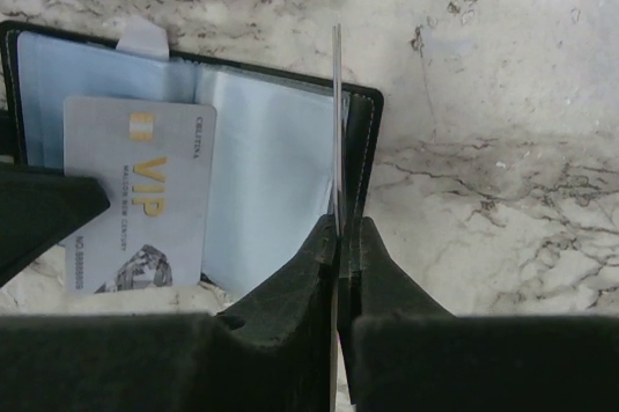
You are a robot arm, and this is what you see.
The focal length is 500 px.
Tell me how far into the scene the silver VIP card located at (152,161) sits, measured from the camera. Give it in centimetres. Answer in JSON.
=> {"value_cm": 20.1}
